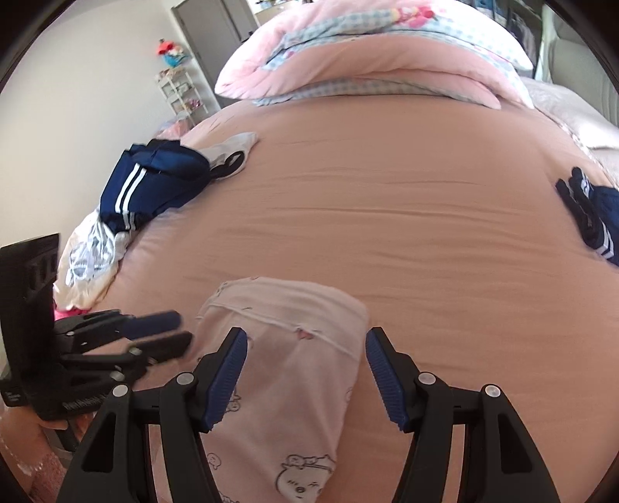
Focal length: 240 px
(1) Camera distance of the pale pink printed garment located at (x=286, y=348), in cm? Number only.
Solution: 12.6
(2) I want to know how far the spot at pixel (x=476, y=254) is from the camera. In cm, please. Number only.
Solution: 16.0
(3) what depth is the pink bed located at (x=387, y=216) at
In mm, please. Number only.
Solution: 214
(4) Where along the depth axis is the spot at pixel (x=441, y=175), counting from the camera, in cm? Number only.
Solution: 22.6
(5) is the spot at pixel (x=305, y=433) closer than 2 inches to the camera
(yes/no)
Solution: No.
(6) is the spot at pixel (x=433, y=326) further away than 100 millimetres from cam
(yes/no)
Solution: Yes.
